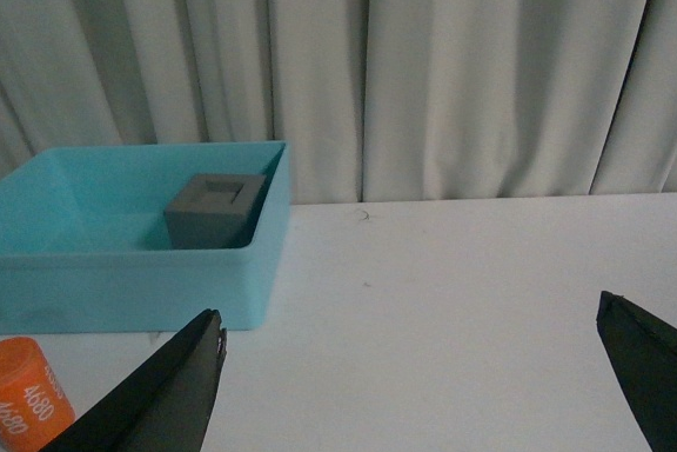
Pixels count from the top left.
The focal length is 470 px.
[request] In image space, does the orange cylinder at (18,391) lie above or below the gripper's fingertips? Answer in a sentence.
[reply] In the shot, the orange cylinder at (18,391) is below the gripper's fingertips.
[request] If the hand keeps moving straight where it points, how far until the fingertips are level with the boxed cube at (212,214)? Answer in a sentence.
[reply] Projected onto the approach axis, the distance from the fingertips to the boxed cube at (212,214) comes to 13.3 in.
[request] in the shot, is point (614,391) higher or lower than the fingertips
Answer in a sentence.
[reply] Point (614,391) is lower in the shot.
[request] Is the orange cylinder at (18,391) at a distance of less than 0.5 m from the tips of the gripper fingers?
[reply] yes
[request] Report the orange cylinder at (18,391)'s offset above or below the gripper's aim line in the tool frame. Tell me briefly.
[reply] You'd move 7.8 in down.
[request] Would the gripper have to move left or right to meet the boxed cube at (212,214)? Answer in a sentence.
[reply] To reach the boxed cube at (212,214), the hand has to go left.
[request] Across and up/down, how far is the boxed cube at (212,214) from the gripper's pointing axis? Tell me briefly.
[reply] It's 6.1 in left and 7.0 in down.
